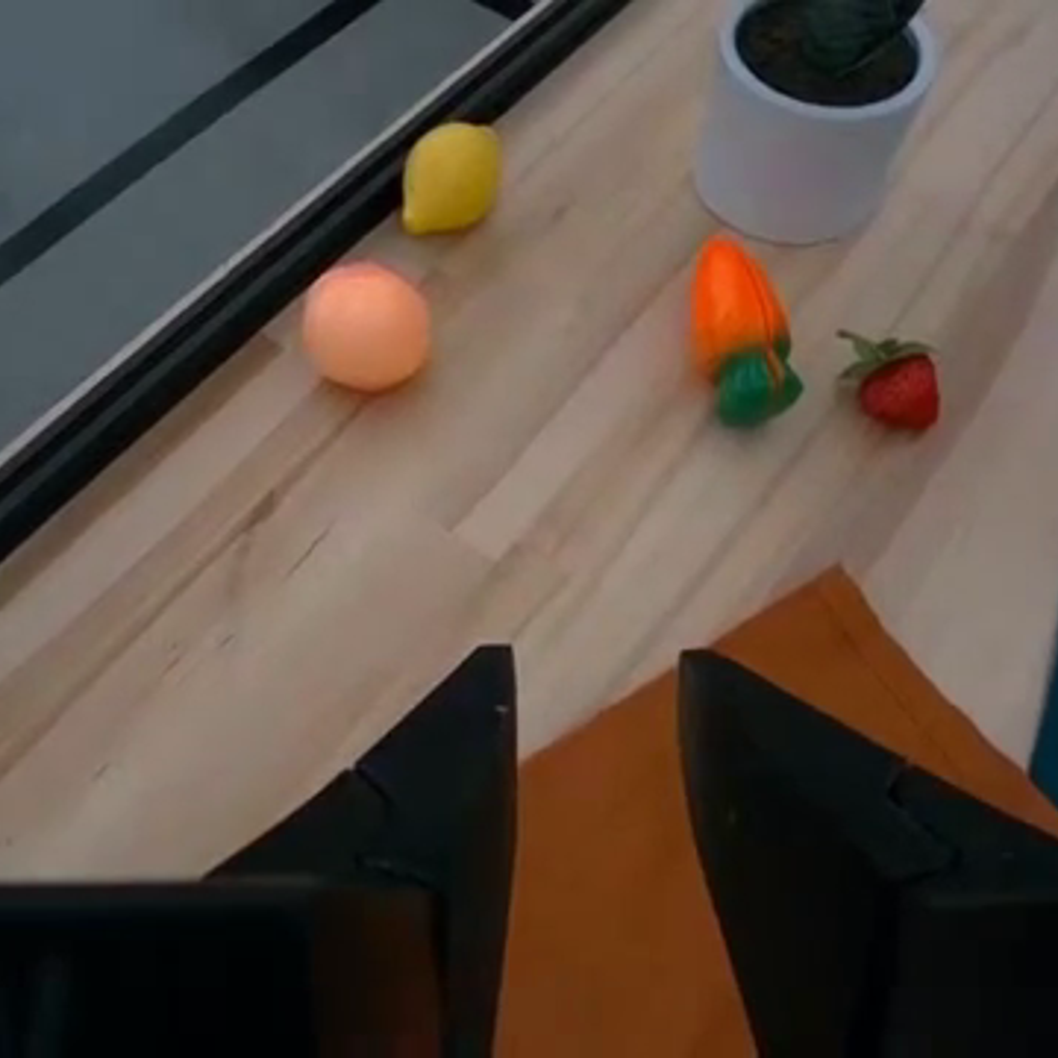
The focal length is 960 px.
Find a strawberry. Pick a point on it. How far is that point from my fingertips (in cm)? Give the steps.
Where the fingertips would meet: at (602, 705), depth ≈ 11.0 cm
Strawberry: at (891, 368), depth ≈ 39.3 cm
Forward = object depth - fingertip depth = 39.3 - 11.0 = 28.3 cm
Right of the fingertips ≈ 14.6 cm
Down from the fingertips ≈ -8.9 cm
Total distance = sqrt(forward^2 + right^2 + down^2) = sqrt(28.3^2 + 14.6^2 + (-8.9)^2) = 33.1 cm
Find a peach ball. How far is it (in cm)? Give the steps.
Position in the image: (368, 310)
Edge pixels: (365, 263), (365, 392)
Size in the image = 392 - 263 = 129 px
Actual size ≈ 5.2 cm
Distance = focal length * actual size / size in the image = 960 * 5.2 / 129 = 38.7 cm
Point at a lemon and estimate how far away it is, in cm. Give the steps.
Position in the image: (454, 166)
Edge pixels: (451, 124), (451, 230)
Size in the image = 230 - 124 = 106 px
Actual size ≈ 4.7 cm
Distance = focal length * actual size / size in the image = 960 * 4.7 / 106 = 42.6 cm
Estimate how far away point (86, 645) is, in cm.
35.9
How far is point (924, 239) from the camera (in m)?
0.46
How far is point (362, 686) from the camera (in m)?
0.35
